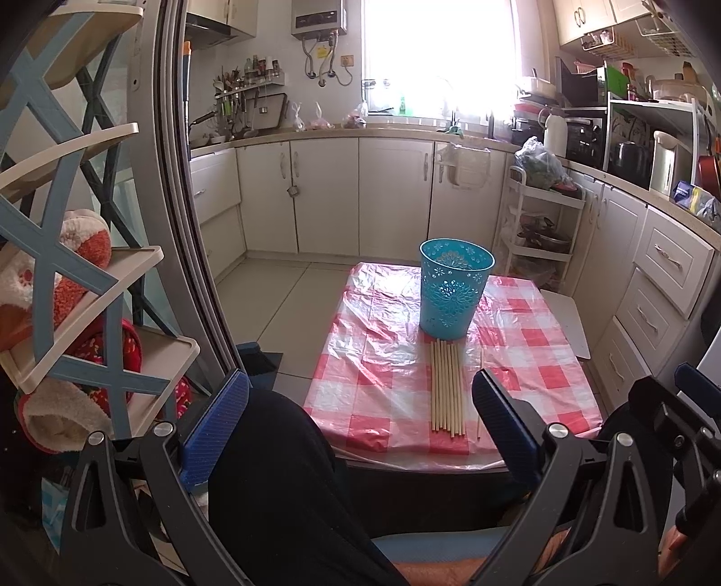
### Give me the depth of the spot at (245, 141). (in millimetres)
1285 mm

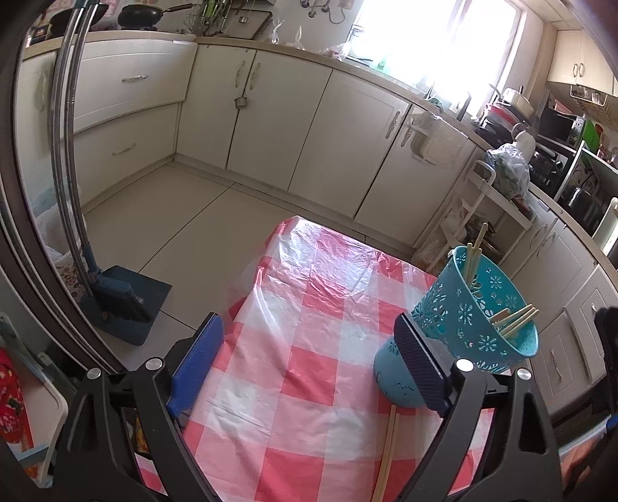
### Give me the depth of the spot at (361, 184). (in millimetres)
1089 mm

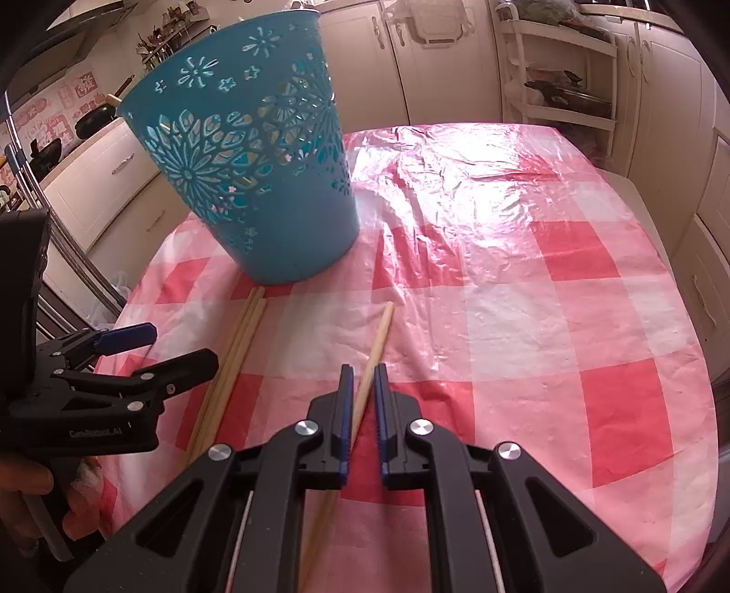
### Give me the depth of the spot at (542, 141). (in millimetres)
234 mm

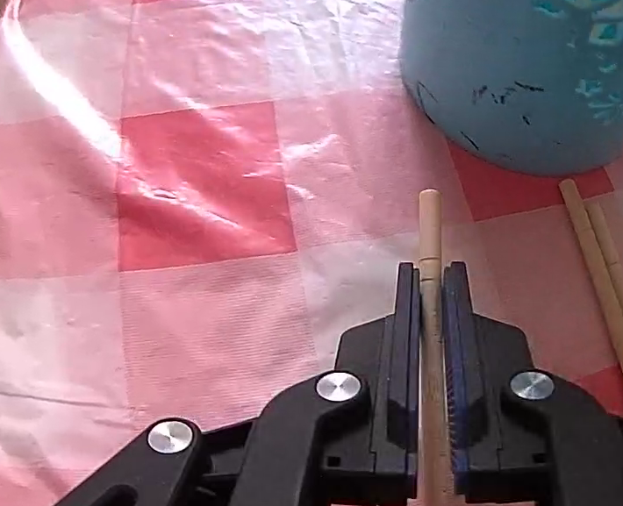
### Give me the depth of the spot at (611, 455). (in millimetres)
62 mm

